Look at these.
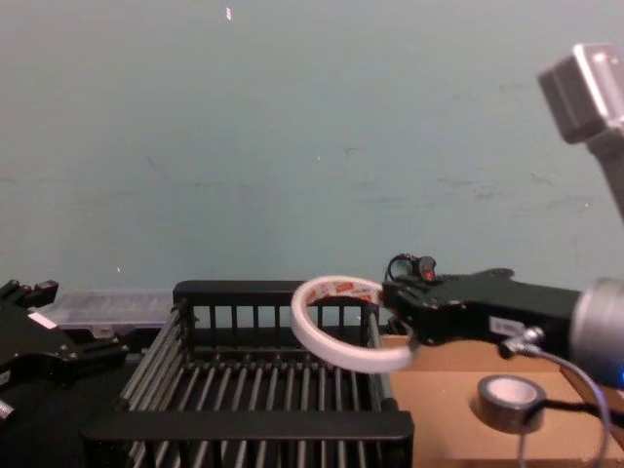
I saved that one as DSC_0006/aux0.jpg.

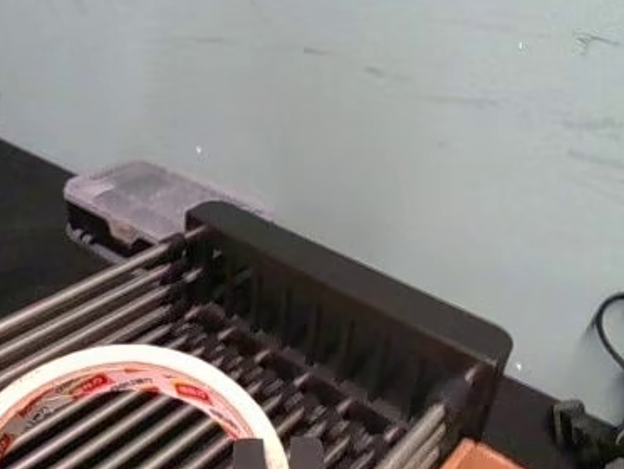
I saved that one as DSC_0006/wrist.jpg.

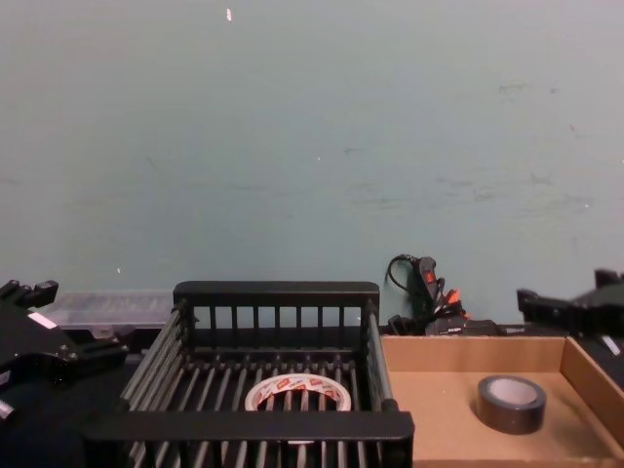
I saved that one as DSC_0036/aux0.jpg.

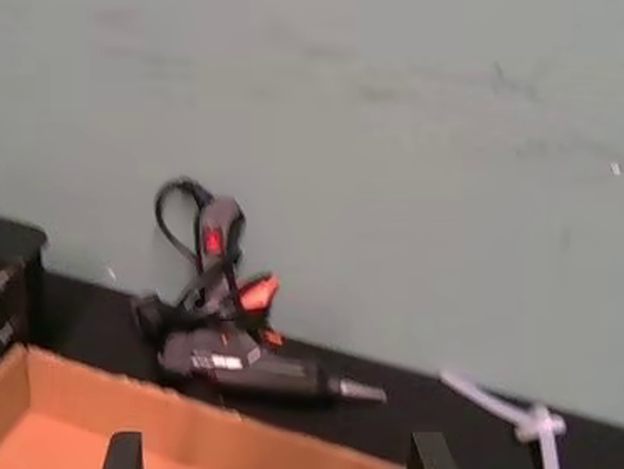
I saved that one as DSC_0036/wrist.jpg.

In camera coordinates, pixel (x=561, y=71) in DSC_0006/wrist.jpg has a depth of 365 mm.
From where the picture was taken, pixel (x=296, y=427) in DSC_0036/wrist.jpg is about 354 mm away.
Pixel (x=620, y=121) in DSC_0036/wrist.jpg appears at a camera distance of 318 mm.
